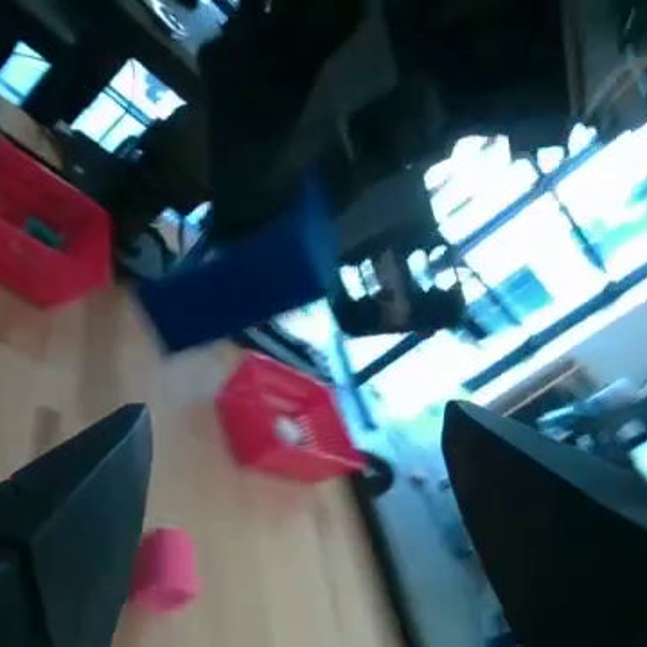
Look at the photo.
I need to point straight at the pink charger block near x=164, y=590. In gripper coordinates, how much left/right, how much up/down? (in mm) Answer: 67 mm left / 224 mm down
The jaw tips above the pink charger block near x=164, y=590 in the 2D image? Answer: Yes
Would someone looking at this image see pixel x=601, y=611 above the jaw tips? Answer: No
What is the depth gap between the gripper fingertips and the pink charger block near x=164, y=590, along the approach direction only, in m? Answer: Approximately 0.181 m
